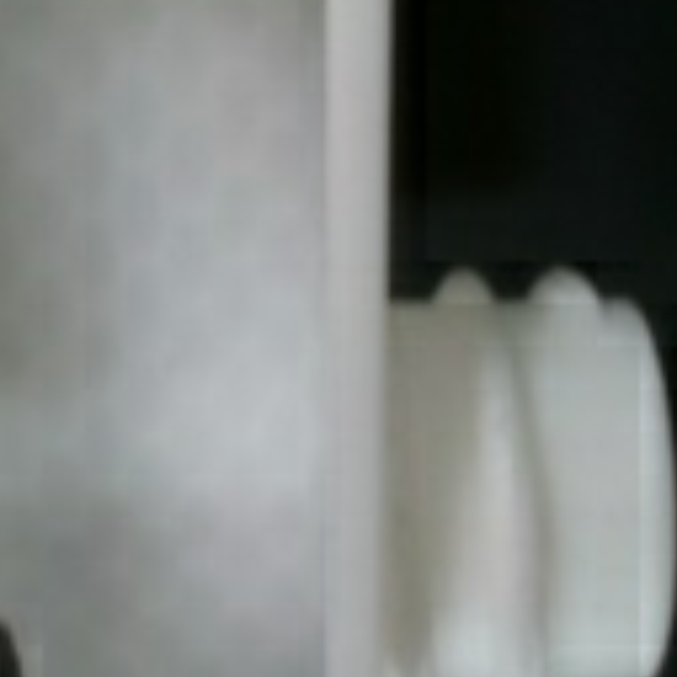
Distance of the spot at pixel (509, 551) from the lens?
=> About 7.3 centimeters
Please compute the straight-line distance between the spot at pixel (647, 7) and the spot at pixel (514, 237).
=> About 2.2 centimeters
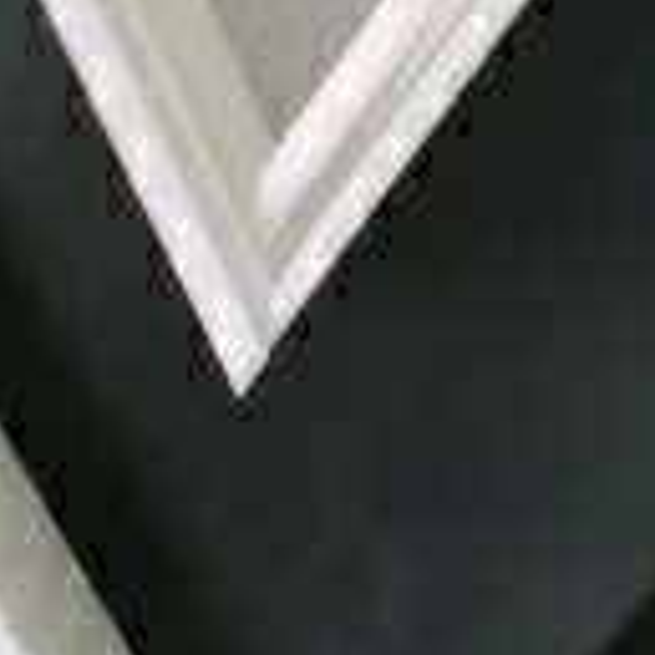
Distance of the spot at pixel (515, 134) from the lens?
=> About 18.5 centimeters
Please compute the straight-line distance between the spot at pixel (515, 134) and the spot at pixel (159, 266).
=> About 8.5 centimeters
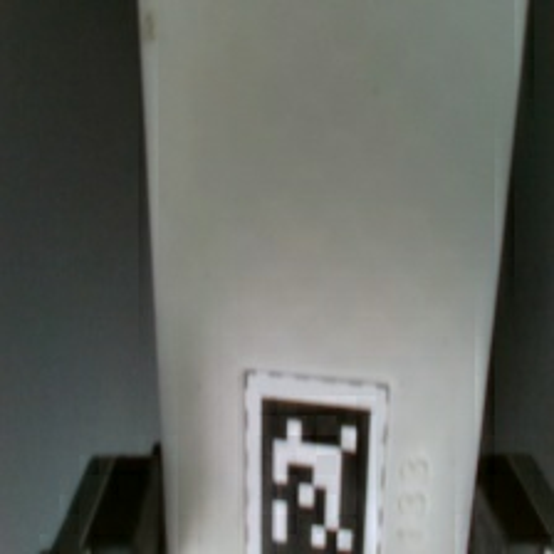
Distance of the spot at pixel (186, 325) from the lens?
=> About 6.4 centimeters
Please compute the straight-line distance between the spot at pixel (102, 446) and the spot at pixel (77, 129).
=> About 5.1 centimeters
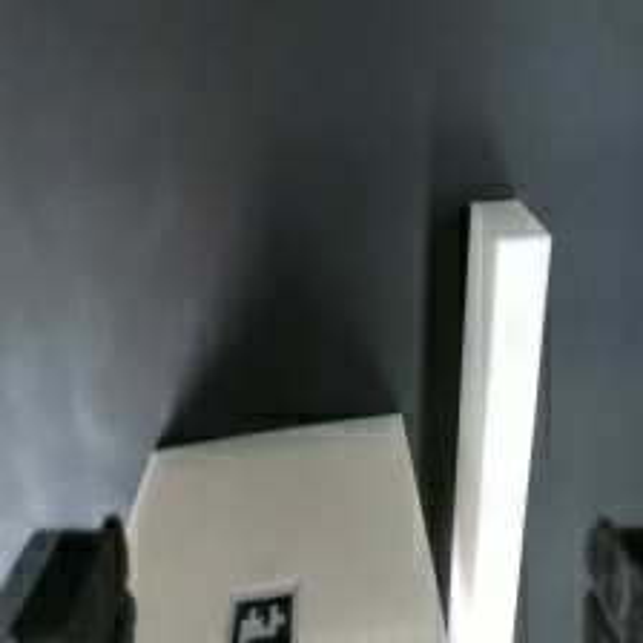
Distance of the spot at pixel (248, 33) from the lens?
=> About 17.9 centimeters
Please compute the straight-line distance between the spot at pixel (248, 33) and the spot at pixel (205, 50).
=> About 1.8 centimeters
